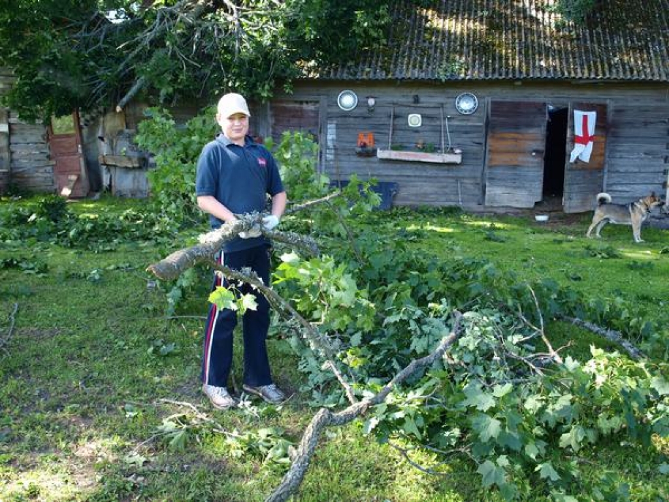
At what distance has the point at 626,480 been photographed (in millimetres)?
3662

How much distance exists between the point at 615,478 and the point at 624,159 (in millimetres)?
12300

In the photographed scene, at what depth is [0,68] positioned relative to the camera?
1641cm

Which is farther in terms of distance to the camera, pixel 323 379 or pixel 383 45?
pixel 383 45

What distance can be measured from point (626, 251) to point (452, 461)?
797cm

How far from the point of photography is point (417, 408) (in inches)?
147

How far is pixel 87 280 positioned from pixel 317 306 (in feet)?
14.7

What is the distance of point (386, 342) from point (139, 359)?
6.68ft

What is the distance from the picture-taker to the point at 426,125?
48.2 ft

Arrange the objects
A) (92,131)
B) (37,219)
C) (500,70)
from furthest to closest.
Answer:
(92,131)
(500,70)
(37,219)

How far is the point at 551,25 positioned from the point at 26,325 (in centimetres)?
1353

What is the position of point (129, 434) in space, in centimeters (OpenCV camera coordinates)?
(-128, 115, 409)

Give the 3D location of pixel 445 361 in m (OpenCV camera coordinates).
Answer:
(0.72, 0.72, 4.27)

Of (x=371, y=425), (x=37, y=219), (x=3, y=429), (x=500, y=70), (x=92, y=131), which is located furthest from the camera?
(x=92, y=131)

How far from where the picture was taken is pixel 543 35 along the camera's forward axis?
1492cm

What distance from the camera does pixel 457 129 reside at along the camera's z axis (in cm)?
1465

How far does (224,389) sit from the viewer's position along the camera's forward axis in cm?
454

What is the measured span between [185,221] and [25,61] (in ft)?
25.9

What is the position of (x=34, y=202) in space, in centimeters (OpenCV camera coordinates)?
(-689, -110, 1499)

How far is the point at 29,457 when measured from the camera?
3.81 metres

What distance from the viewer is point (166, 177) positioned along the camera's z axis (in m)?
6.97

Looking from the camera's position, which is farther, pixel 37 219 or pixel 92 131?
pixel 92 131
